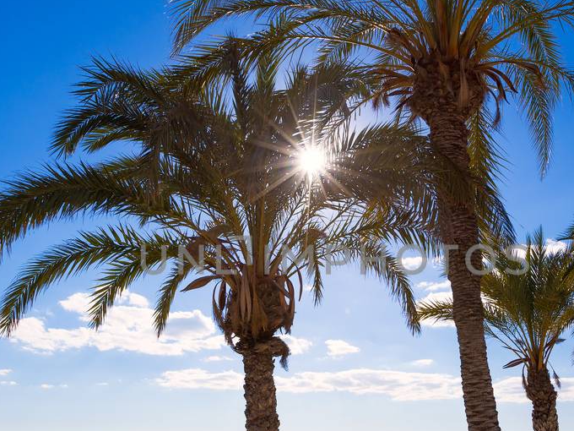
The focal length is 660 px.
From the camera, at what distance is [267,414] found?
306 inches

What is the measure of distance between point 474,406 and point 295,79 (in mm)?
4726

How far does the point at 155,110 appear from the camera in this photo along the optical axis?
25.5 feet

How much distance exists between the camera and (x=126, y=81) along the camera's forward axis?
8001 millimetres

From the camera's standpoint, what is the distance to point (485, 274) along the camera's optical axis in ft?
41.8

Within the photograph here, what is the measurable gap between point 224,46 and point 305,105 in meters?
1.19

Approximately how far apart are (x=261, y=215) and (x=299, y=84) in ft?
6.10

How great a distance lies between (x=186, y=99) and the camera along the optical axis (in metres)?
8.14

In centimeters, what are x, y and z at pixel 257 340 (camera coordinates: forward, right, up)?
(797, -34, -151)

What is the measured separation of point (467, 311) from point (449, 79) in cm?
264

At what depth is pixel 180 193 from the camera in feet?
27.5

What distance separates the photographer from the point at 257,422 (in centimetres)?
772

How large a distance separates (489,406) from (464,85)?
3.57 meters

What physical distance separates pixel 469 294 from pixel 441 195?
1196mm

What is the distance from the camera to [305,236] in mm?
8861

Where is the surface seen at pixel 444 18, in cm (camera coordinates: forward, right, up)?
(754, 180, 222)

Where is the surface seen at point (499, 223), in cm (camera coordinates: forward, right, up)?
(791, 259, -10)

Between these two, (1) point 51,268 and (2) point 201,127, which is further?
(1) point 51,268

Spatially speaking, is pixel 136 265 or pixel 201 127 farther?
pixel 136 265

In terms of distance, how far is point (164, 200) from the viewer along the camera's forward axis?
8521 mm
